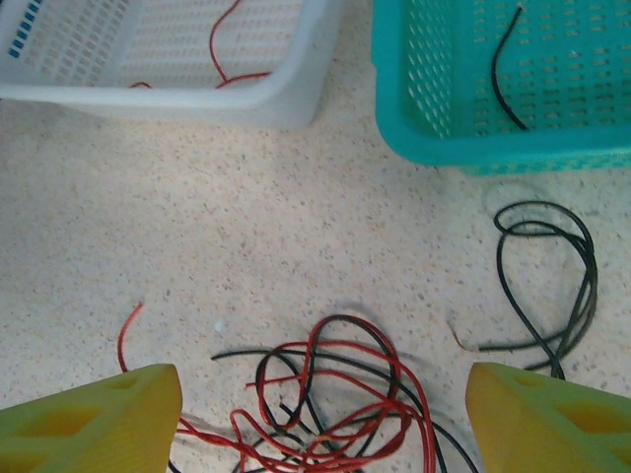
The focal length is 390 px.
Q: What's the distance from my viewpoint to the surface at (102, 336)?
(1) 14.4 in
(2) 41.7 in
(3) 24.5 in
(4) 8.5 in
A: 1
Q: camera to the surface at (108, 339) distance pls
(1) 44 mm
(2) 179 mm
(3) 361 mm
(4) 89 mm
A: 3
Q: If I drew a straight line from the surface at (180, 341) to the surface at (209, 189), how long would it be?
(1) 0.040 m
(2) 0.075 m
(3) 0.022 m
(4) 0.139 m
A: 4
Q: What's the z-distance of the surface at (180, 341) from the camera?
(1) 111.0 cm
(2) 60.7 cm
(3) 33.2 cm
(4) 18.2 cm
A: 3
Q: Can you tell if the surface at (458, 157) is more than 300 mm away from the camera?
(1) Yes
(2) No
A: 2
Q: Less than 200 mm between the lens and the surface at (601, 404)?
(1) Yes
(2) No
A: 1
